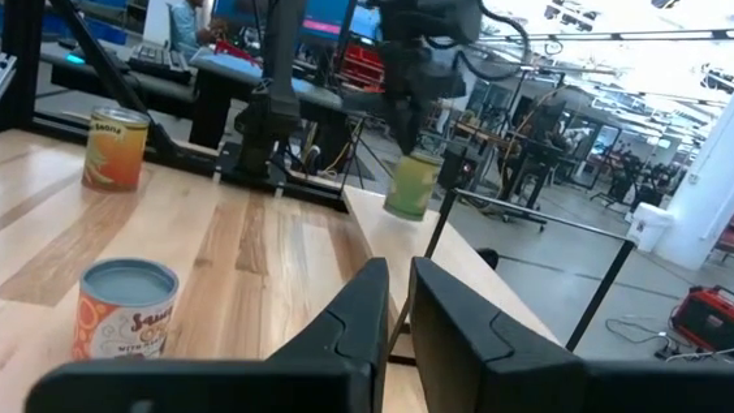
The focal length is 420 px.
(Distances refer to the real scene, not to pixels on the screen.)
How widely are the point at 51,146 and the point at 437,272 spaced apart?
0.774 m

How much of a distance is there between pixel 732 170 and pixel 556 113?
1692 mm

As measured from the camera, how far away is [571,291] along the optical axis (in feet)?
11.099

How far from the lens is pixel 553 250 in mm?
4096

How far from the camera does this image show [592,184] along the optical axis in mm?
4853

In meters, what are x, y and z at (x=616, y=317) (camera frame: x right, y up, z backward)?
(1.907, -0.847, -3.212)

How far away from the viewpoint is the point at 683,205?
14.237 ft

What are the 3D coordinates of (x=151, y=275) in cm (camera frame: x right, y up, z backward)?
(-17.2, -5.5, -32.9)

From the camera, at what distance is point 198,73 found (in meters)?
1.092

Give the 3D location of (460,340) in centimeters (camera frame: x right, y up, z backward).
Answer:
(1.6, -2.2, -7.0)

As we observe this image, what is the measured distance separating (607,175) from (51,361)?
5.426m

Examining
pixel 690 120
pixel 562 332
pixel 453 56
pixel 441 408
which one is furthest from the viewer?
pixel 690 120

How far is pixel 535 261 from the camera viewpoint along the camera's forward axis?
3659 mm

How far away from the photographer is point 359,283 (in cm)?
8.6

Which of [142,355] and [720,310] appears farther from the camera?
[720,310]

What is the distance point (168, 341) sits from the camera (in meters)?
0.349

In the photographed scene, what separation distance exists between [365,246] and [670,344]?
3511mm

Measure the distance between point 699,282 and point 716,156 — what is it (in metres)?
1.254

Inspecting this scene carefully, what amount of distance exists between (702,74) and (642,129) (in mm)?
767

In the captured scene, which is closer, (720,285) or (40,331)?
(40,331)

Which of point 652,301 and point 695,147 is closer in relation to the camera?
point 652,301

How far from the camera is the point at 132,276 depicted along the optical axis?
32.1 centimetres

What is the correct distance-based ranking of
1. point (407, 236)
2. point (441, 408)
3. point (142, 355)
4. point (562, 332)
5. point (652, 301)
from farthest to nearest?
point (652, 301)
point (562, 332)
point (407, 236)
point (142, 355)
point (441, 408)
